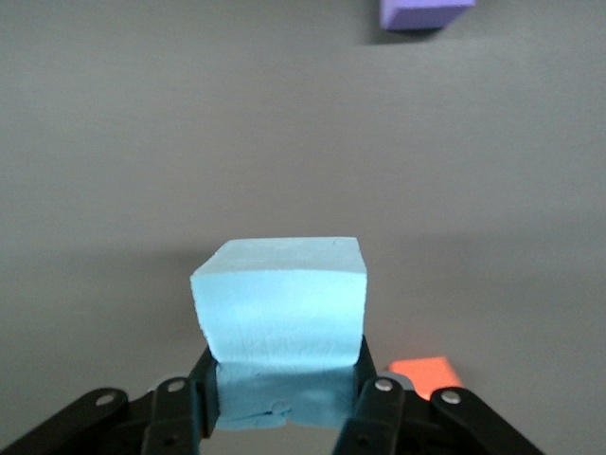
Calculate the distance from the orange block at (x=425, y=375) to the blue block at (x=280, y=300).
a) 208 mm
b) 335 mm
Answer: b
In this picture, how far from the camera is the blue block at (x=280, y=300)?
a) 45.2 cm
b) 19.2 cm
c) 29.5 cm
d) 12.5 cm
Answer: d
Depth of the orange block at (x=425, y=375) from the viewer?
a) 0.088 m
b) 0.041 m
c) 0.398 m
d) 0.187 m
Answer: c
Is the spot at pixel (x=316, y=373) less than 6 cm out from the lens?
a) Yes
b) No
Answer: b
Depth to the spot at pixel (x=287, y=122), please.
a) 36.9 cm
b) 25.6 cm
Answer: a
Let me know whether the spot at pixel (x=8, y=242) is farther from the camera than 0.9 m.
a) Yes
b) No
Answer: b
